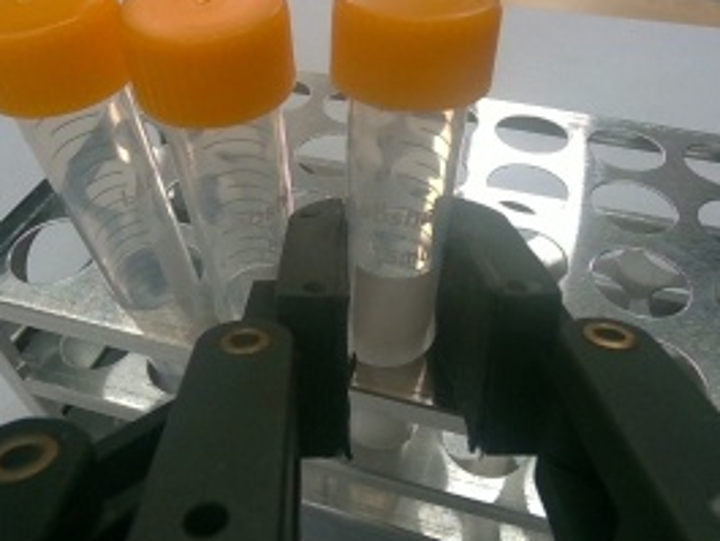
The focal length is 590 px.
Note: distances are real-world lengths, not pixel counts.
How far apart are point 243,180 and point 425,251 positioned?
28 mm

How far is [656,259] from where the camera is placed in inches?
4.94

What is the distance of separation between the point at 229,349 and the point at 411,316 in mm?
34

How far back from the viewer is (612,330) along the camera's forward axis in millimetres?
74

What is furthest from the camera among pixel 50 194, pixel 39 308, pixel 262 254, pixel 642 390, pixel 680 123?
pixel 680 123

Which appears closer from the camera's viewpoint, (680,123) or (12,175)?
(12,175)

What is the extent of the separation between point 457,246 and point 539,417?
0.085 ft

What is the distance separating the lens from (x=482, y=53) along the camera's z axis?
0.061 metres

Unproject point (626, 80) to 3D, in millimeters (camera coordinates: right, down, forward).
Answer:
(144, -103, 317)

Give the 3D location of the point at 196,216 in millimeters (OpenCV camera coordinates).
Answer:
(-24, -8, 88)

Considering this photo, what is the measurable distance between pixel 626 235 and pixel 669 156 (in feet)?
0.121

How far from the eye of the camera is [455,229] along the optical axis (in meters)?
0.089

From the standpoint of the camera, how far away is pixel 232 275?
0.087 meters

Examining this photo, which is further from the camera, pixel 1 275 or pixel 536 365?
pixel 1 275

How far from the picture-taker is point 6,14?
0.070 meters

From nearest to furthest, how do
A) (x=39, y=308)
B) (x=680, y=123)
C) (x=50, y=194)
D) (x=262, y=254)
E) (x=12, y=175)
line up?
(x=262, y=254), (x=39, y=308), (x=50, y=194), (x=12, y=175), (x=680, y=123)

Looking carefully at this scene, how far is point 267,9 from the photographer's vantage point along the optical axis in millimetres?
67

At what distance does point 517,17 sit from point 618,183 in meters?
0.266

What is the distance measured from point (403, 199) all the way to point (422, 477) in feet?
0.182

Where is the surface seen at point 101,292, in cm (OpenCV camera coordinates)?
(-5.0, 0.4, 11.4)

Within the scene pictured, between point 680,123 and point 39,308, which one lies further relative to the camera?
point 680,123

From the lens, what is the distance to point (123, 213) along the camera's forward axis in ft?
0.306

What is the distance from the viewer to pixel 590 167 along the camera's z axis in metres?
0.143
